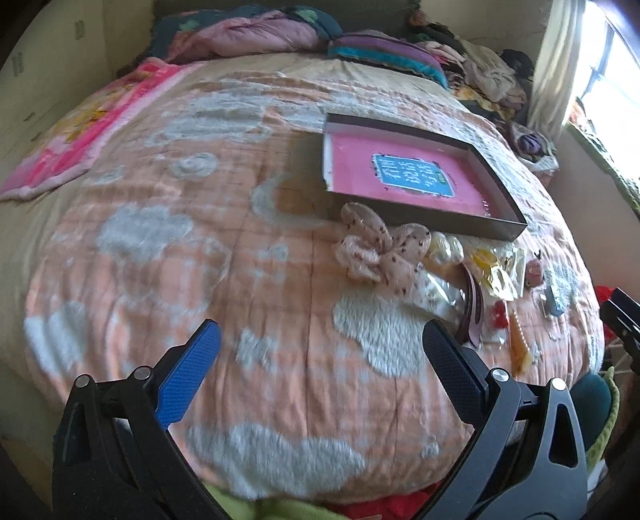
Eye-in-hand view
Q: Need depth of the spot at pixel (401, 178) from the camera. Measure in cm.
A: 33
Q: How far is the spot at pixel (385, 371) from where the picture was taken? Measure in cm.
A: 19
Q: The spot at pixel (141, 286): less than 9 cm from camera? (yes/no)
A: No
